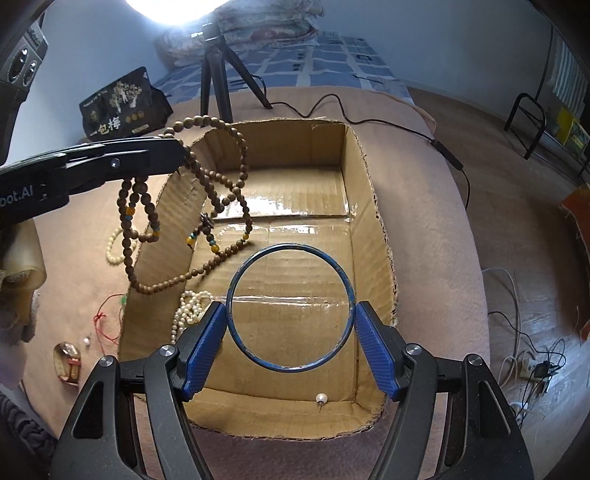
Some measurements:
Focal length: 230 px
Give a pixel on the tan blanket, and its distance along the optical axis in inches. (423, 192), 9.4in
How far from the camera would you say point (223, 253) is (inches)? 8.0in
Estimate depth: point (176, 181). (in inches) 7.7in
